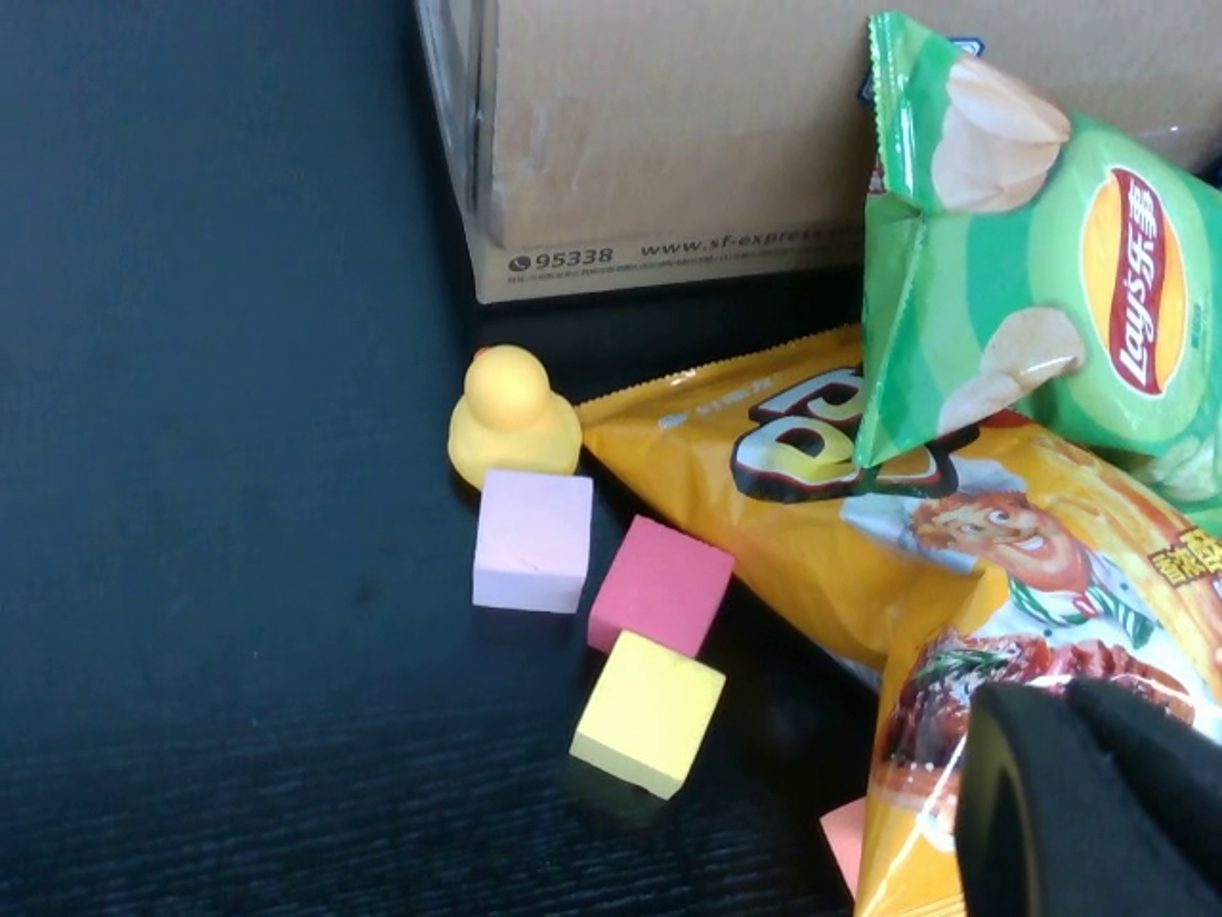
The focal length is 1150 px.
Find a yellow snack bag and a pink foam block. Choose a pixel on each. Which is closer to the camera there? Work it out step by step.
Yellow snack bag: pixel (995, 554), depth ≈ 30.4 cm
Pink foam block: pixel (663, 587), depth ≈ 37.1 cm
Compare the depths: 30.4 < 37.1
Closer to the camera: yellow snack bag
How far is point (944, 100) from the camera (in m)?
0.355
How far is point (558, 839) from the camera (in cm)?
36.5
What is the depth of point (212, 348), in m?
0.438
